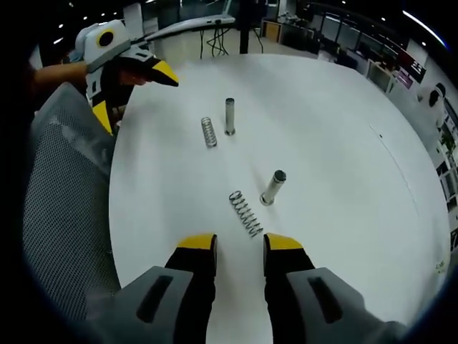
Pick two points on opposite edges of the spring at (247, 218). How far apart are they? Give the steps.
Real span ≈ 5.4 cm
Edge pixels: (232, 192), (257, 234)
Span in pixels = √((257 - 232)² + (234 - 192)²) = 49 px
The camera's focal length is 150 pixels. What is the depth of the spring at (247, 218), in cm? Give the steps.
Distance from the camera = focal length × real span / span in pixels = 150 × 5.4 / 49 = 16.5 cm
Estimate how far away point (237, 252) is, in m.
0.140
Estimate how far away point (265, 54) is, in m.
0.467
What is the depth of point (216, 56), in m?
0.434
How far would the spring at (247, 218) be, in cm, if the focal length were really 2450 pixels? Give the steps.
Distance from the camera = focal length × real span / span in pixels = 2450 × 5.4 / 49 = 270.0 cm
